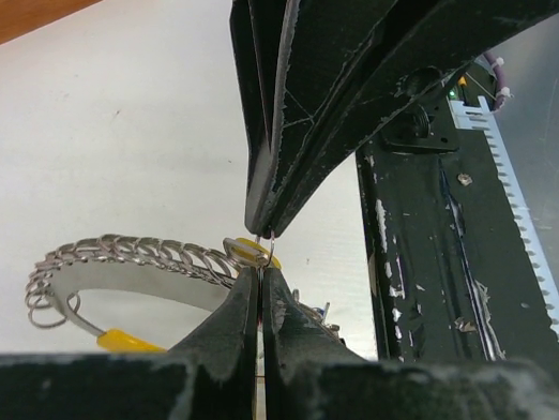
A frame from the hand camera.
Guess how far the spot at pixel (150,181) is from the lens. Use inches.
That's 12.6 inches.
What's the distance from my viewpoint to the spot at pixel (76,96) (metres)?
I'd say 0.360 metres.
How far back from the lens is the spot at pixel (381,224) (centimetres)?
The depth is 32.2 centimetres.
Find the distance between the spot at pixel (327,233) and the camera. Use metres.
I'd say 0.314 metres.
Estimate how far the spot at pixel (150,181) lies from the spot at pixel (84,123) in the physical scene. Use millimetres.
Looks like 84 millimetres.
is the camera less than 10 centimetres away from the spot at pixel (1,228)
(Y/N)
N
